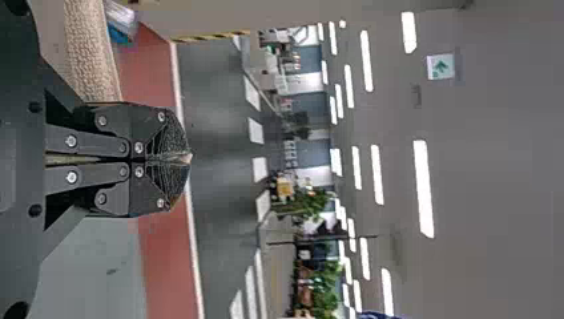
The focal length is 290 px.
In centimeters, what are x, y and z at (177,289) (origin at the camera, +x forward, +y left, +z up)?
(247.5, 93.8, -112.9)

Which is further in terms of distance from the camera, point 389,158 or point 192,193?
point 389,158

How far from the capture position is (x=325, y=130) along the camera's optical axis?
1150.6cm

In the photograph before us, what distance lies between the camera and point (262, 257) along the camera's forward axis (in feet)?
20.785

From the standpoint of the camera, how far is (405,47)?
157.45 inches

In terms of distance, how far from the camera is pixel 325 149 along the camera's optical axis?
37.640ft

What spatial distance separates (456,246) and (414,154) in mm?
1391

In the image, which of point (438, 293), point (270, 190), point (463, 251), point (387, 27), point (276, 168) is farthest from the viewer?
point (276, 168)

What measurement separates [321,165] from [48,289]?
10.601 m

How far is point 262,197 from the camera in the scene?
741.4cm

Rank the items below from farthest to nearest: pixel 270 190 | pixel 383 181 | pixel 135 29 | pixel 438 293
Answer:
pixel 270 190 > pixel 383 181 > pixel 438 293 > pixel 135 29

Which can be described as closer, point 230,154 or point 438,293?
point 438,293

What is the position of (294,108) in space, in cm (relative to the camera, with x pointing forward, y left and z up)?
(1163.4, -33.4, 201.1)

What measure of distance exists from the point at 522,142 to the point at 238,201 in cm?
390.3

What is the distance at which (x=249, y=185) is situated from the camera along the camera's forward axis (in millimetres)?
5977

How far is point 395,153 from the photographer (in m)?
4.925

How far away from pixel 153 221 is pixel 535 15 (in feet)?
9.751

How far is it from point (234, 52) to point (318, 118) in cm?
612.5

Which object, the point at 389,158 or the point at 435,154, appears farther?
the point at 389,158

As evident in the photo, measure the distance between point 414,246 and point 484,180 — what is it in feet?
7.455

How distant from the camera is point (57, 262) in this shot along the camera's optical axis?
132.9 centimetres

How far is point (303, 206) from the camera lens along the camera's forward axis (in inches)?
347.76

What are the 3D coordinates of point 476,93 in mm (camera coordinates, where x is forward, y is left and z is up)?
(2477, -1648, 560)
